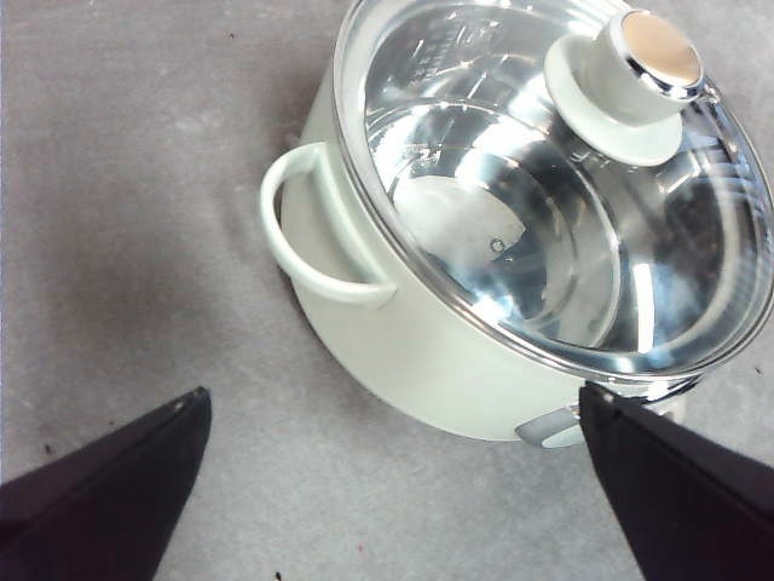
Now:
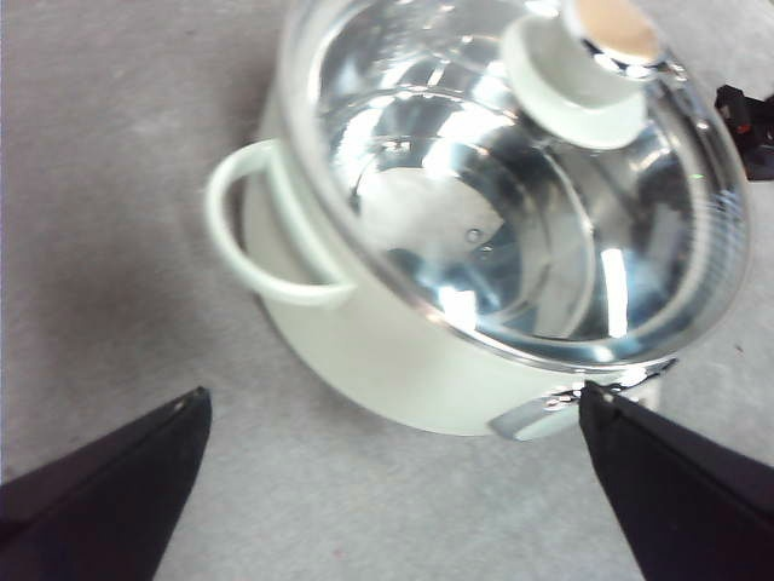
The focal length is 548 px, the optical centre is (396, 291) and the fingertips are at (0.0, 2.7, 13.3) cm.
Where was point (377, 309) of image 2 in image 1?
[417, 309]
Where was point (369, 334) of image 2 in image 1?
[406, 334]
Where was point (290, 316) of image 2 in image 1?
[328, 313]
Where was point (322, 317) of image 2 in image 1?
[361, 315]
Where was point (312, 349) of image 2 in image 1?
[345, 347]
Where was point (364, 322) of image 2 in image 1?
[402, 322]
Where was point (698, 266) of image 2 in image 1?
[726, 287]
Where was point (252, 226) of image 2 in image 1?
[289, 227]
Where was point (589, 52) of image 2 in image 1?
[633, 71]
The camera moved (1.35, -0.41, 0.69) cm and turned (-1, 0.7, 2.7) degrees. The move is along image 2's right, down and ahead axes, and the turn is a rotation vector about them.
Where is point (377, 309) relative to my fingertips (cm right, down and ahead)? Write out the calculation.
In image 1: (417, 309)
Lens distortion: small
Without the rotation = (417, 309) rotated by (1, -0.7, -2.7) degrees = (411, 299)
Shift in x = 411 - 377 = 34 px
Pixels from centre = 411 - 396 = 15 px
Depth = (focal length * move right - pixels from centre * move ahead) / shift = (548 * 1.35 - 15 * 0.69) / 34 = (739.8 - 10.35) / 34 = 729.45 / 34 = 21.5 cm
Right of the camera = (x - centre x) * depth / focal length = (377 - 396) * 21.5 / 548 = -0.7 cm
Down from the camera = (y - centre y) * depth / focal length = (309 - 291) * 21.5 / 548 = 0.7 cm
From the fingertips = (right, down, depth) - fingertips = (-0.7, 0.7, 21.5) - (0.0, 2.7, 13.3) = (-0.7, -2.0, 8.2) cm
Is that point where the fingertips would close? no
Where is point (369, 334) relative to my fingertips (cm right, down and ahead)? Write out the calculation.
In image 1: (406, 334)
Lens distortion: small
Without the rotation = (406, 334) rotated by (1, -0.7, -2.7) degrees = (401, 324)
Shift in x = 401 - 369 = 32 px
Pixels from centre = 401 - 396 = 5 px
Depth = (focal length * move right - pixels from centre * move ahead) / shift = (548 * 1.35 - 5 * 0.69) / 32 = (739.8 - 3.45) / 32 = 736.35 / 32 = 23.0 cm
Right of the camera = (x - centre x) * depth / focal length = (369 - 396) * 23.0 / 548 = -1.1 cm
Down from the camera = (y - centre y) * depth / focal length = (334 - 291) * 23.0 / 548 = 1.8 cm
From the fingertips = (right, down, depth) - fingertips = (-1.1, 1.8, 23.0) - (0.0, 2.7, 13.3) = (-1.1, -0.9, 9.7) cm
Is that point where the fingertips would close? no
